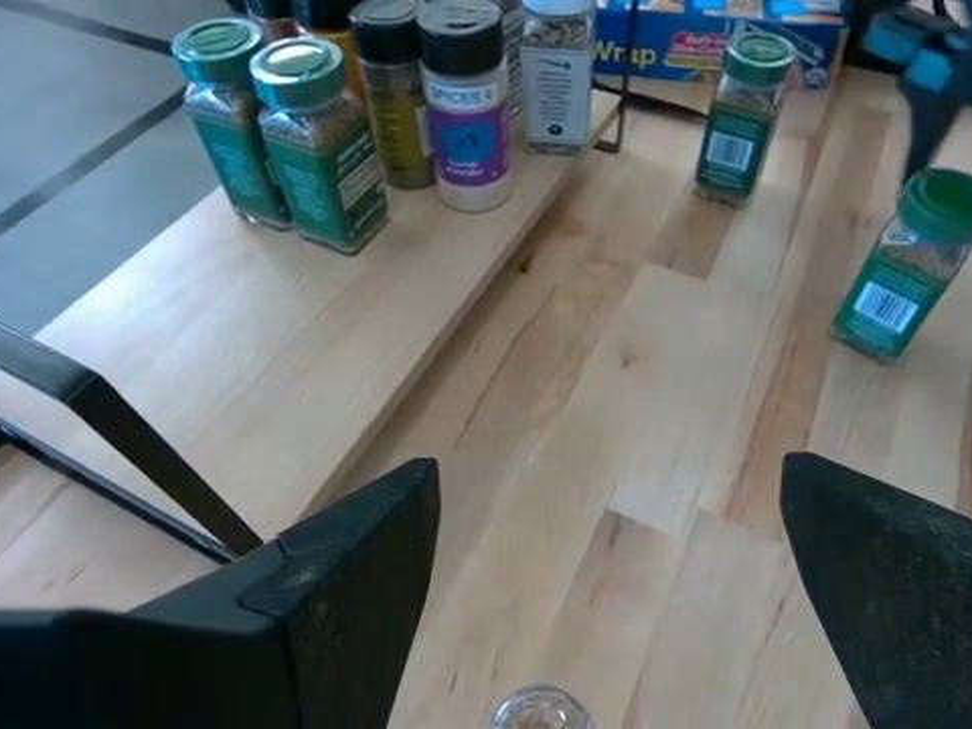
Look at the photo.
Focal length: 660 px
Q: Which word wrongly describes where the green-labelled jar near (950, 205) is relative to the green lid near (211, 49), right or left?
A) left
B) right
A: A) left
Q: Suppose the image is mirrored top-to-bottom; is the green-labelled jar then positioned higher in it than the green lid?
A) no
B) yes
A: B) yes
Q: To wedge a folded napkin into the gap between the green-labelled jar and the green lid, which side of the green lid should it go against, from the camera's view: right or left?
A) left
B) right
A: B) right
